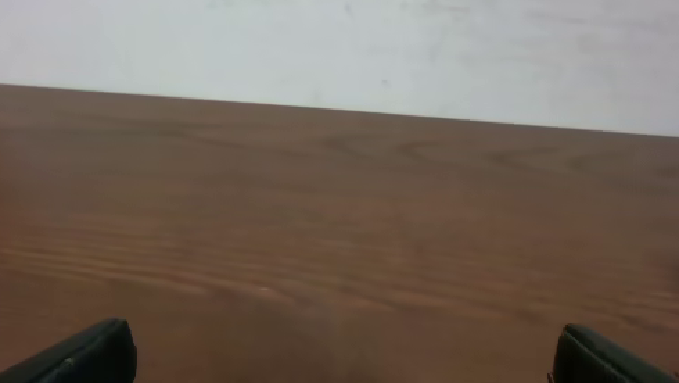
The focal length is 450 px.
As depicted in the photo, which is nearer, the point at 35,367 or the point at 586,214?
the point at 35,367

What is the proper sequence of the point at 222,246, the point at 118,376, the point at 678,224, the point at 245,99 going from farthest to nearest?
1. the point at 245,99
2. the point at 678,224
3. the point at 222,246
4. the point at 118,376

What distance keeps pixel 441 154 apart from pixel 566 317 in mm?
243

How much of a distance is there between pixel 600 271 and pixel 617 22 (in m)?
0.34

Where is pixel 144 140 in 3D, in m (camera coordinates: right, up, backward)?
(-0.224, 0.058, -0.515)

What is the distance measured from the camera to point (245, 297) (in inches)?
12.80

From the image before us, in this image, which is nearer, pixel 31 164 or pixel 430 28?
pixel 31 164

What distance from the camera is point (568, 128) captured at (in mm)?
609

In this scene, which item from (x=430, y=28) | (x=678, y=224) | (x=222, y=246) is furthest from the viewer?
(x=430, y=28)

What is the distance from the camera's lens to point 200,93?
0.62 metres

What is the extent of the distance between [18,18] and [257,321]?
0.56m

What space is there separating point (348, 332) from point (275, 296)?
0.06m

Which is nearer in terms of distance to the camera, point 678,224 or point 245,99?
point 678,224

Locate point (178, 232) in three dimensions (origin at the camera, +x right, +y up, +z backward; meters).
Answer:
(-0.137, -0.035, -0.381)

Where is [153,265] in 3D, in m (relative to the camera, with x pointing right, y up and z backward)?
(-0.143, -0.057, -0.346)

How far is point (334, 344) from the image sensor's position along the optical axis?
0.29 m

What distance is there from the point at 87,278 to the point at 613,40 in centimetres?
61.5

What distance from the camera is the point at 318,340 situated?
0.975 feet

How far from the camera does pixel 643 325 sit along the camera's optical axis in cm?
32.2

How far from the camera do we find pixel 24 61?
0.62m

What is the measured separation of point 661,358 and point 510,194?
7.79 inches

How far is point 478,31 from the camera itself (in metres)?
0.55

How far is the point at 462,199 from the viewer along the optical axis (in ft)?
1.47
